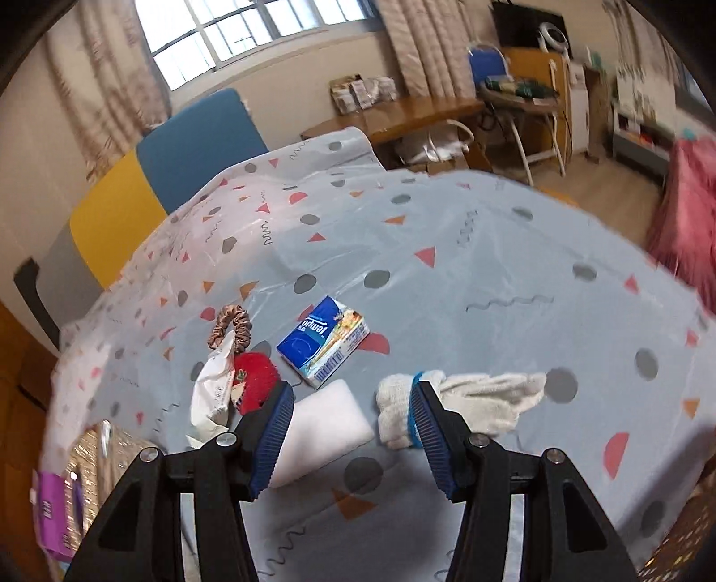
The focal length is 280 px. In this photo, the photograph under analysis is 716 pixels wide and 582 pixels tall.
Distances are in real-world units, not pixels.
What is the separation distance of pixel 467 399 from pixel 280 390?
0.113 meters

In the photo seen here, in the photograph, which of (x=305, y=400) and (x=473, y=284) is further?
(x=473, y=284)

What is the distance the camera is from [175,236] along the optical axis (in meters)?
0.559

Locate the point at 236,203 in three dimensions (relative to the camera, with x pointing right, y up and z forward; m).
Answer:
(-0.225, 0.215, 0.477)

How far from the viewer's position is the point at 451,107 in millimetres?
638

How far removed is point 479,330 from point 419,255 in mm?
118

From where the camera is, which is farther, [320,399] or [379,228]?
[379,228]

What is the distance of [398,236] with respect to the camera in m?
0.331

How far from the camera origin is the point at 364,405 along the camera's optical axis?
0.694 feet

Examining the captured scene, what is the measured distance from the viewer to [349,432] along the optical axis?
187mm

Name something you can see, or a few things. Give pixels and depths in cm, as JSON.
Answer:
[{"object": "knit glove", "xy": [479, 399], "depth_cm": 15.1}, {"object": "white foam block", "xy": [327, 425], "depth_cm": 19.4}, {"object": "tissue pack", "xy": [325, 340], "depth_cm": 23.6}]

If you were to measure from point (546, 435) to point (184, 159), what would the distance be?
3.235 ft

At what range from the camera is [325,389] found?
216 millimetres

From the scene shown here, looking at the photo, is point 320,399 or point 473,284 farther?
point 473,284

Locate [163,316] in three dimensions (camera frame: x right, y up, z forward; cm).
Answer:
(-35.2, -0.5, 43.0)

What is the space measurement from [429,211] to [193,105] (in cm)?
83.8

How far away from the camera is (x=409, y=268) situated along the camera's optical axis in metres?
0.290

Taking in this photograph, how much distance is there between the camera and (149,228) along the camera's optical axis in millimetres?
678
